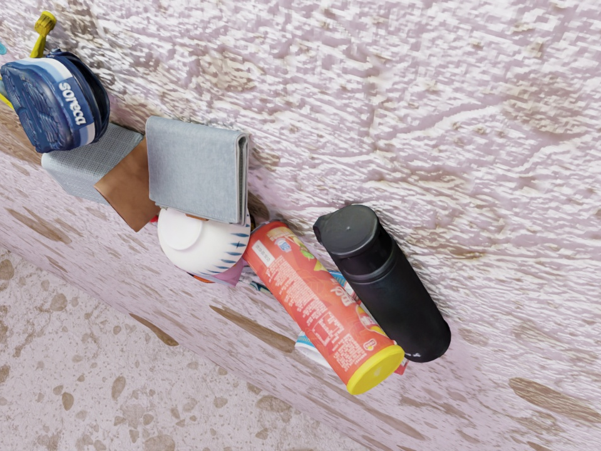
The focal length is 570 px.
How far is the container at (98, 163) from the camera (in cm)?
73.6
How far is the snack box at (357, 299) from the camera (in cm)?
73.4
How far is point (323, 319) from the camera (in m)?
0.62
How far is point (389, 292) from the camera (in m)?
0.61
